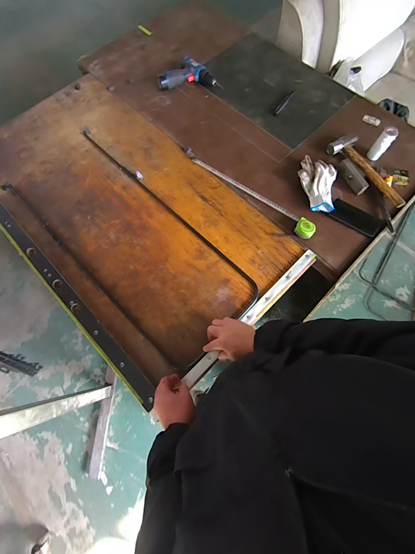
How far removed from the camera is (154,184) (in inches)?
34.05

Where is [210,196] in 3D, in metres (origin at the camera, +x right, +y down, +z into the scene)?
(0.011, -0.273, 0.845)

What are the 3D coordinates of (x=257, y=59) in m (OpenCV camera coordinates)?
(0.219, -0.955, 1.097)

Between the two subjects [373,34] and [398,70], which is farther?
[398,70]

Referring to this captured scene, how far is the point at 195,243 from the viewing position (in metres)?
0.79

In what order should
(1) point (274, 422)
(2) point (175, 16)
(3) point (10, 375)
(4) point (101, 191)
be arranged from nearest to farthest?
(1) point (274, 422) < (4) point (101, 191) < (2) point (175, 16) < (3) point (10, 375)

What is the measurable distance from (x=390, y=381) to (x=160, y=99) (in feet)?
3.81

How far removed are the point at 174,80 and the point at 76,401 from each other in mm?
1293

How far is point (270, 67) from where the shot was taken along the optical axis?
1.08 meters

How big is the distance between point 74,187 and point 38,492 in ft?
4.72

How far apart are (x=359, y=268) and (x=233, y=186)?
1.10 m

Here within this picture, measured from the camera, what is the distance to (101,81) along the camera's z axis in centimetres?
102.1

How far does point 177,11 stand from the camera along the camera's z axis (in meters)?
1.16

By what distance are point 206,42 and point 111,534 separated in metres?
2.31

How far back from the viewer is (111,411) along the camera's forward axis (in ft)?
4.20

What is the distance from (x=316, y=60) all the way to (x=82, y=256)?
1.43 m

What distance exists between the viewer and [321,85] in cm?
105.2

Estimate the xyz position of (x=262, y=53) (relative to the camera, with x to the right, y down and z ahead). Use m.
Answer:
(0.241, -0.987, 1.100)

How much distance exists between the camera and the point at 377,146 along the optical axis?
33.38 inches

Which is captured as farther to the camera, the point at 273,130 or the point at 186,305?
the point at 273,130

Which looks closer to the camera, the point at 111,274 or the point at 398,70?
the point at 111,274

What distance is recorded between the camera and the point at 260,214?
82.1 centimetres

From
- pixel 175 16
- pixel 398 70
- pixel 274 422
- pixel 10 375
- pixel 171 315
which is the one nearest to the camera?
pixel 274 422
